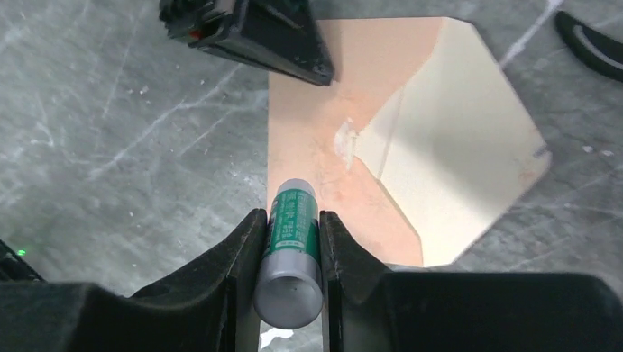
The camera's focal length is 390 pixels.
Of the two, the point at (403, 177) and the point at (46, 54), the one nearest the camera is the point at (403, 177).
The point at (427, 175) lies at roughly 10.0 inches from the camera.
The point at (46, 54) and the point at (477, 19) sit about 12.9 inches from each other.
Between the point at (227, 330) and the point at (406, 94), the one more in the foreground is the point at (227, 330).
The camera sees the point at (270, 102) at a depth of 10.7 inches.
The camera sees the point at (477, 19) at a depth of 9.1 inches.
